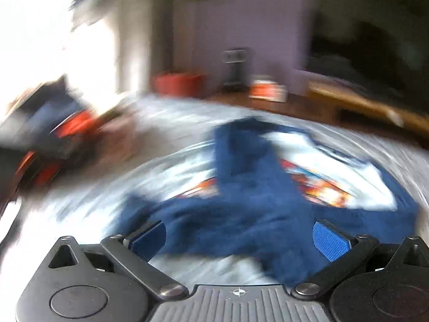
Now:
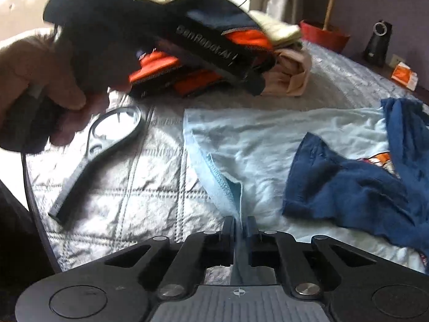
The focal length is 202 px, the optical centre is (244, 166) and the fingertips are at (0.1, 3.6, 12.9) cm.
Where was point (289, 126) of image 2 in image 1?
[117, 187]
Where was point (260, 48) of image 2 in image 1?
[85, 129]
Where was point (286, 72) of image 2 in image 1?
[113, 142]
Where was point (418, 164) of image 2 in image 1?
[250, 175]
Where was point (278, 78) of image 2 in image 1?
[109, 148]
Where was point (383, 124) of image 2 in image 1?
[212, 152]
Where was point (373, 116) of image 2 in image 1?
[194, 152]
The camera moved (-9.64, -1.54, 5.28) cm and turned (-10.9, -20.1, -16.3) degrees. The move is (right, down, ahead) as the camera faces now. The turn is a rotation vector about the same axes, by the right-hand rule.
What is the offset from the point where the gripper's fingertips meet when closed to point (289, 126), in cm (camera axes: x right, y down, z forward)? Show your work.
Match in image 1: (117, 187)
Lens distortion: too large to triangulate
Depth ≈ 22.6 cm
Right of the camera ≈ 5.2 cm
Down from the camera ≈ -4.6 cm
From the fingertips = (right, down, depth) − fingertips = (5.2, -4.6, 22.6) − (0.1, 3.6, 12.9) = (5.1, -8.2, 9.7) cm
Between the fingers? no
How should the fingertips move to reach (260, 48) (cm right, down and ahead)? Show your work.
Match in image 1: (85, 129)
Lens distortion: too large to triangulate
Depth ≈ 25.5 cm
Right of the camera ≈ 2.3 cm
Down from the camera ≈ -16.9 cm
From the fingertips = (right, down, depth) − fingertips = (2.3, -16.9, 25.5) − (0.1, 3.6, 12.9) = (2.2, -20.5, 12.6) cm
Between the fingers? no
